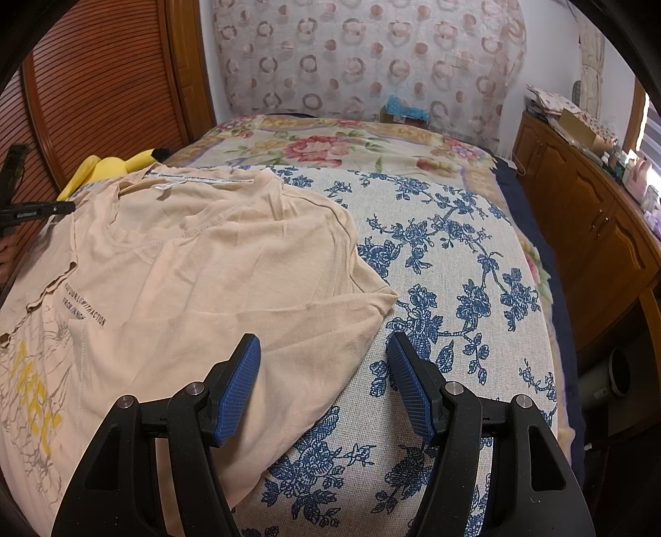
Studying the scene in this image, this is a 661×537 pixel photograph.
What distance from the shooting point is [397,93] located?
1396mm

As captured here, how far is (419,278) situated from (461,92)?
1863mm

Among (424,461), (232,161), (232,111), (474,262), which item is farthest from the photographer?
(232,111)

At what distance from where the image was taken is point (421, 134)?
0.98 meters

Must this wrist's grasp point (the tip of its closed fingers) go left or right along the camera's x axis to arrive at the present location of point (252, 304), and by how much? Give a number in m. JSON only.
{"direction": "left", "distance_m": 0.040}

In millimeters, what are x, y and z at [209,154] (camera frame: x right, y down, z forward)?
(-452, -473, 861)

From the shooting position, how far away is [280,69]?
56.22 inches

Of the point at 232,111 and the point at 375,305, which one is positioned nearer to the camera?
the point at 375,305

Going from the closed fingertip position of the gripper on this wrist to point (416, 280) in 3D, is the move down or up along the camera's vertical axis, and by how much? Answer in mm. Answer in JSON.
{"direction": "up", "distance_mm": 33}

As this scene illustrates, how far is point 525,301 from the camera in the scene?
5.26 inches

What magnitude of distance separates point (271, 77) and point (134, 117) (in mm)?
1223

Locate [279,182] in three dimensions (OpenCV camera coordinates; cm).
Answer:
(-3.6, -7.6, 20.0)

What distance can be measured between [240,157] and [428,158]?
28.63 inches

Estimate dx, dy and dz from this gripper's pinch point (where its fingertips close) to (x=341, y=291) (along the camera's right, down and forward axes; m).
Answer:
(0.009, -0.027, 0.008)

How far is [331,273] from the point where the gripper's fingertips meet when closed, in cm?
4.0

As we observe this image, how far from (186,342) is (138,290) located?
6.8 cm

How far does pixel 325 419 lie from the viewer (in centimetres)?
10.2

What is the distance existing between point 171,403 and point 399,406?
96 mm

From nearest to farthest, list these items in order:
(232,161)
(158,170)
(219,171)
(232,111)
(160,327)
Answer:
(160,327) < (219,171) < (158,170) < (232,161) < (232,111)

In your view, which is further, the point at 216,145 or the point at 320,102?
the point at 320,102

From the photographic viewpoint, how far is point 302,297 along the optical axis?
0.14m

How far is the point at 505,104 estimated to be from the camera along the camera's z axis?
1.14m

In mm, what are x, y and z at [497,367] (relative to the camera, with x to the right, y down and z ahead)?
(96, 51, 110)

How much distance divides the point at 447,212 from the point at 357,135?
3.129 feet

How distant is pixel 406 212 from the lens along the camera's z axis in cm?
19.0

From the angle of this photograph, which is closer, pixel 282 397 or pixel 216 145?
pixel 282 397

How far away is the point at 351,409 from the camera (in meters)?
0.10
